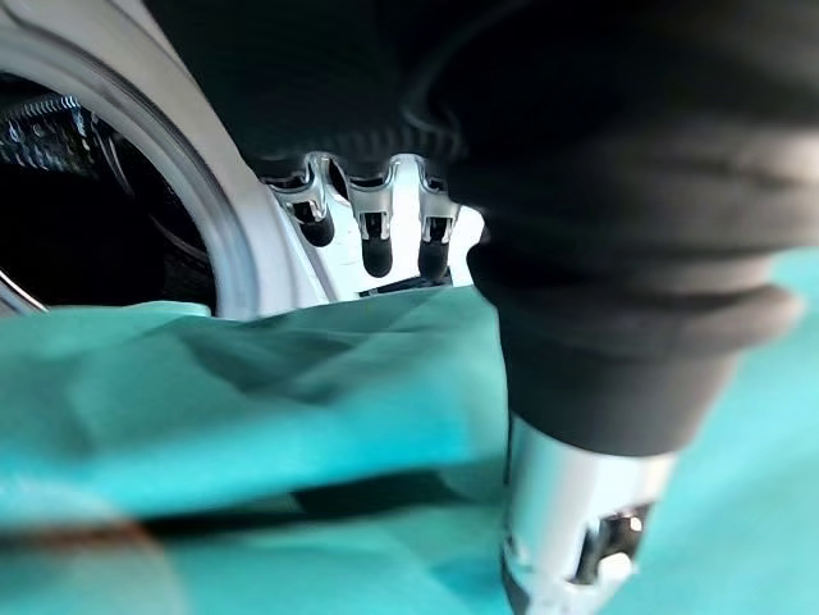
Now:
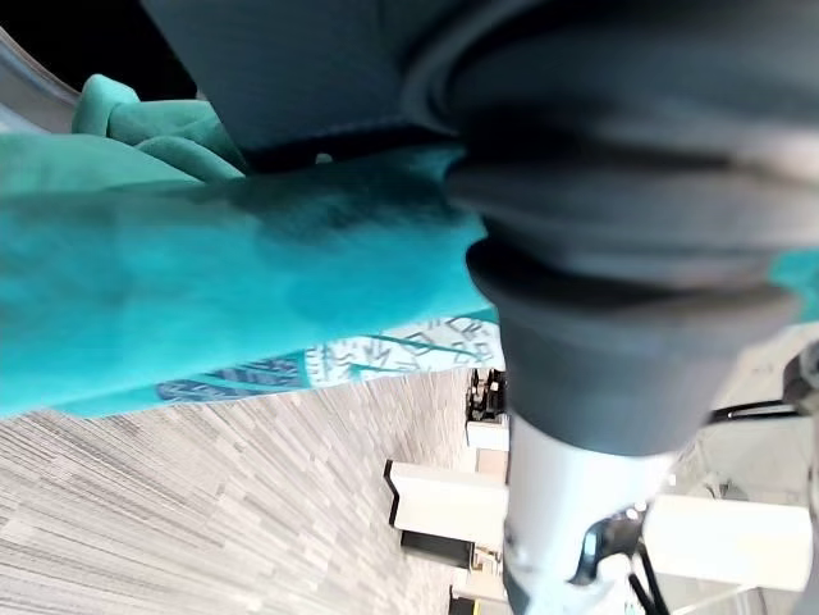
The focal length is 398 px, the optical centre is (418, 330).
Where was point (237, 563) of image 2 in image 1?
out of view
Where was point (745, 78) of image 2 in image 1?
on the gripper
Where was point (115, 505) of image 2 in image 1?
out of view
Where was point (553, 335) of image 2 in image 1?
on the gripper
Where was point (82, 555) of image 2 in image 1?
out of view
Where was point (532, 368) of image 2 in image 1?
on the gripper
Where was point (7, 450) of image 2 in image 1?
out of view
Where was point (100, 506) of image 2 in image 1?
out of view
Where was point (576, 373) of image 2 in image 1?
on the gripper
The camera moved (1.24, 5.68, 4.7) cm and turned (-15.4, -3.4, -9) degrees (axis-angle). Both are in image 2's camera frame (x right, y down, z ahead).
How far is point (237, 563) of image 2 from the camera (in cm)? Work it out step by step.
Same point in image 1: out of view, so can't triangulate
Estimated depth ≈ 114.9 cm
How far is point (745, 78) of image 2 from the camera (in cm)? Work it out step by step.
Same point in image 1: it moves with the camera, so can't triangulate
Estimated depth ≈ 5.1 cm
